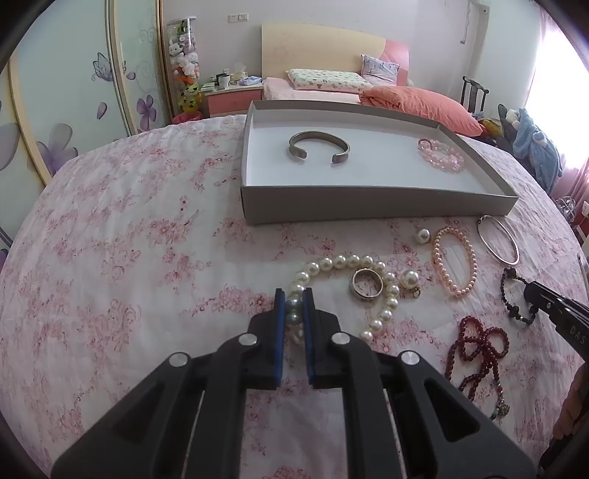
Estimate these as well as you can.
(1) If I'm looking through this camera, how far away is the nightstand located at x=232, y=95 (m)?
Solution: The depth is 1.493 m.
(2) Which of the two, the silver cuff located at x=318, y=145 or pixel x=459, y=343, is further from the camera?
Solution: Farther: the silver cuff located at x=318, y=145
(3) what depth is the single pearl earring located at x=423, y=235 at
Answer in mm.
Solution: 161 mm, roughly.
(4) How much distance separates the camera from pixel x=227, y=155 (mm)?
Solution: Approximately 232 mm.
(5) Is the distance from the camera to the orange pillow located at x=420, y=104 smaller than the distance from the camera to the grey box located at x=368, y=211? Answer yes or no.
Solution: no
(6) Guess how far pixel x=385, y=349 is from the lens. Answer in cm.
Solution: I'd estimate 11.2 cm.
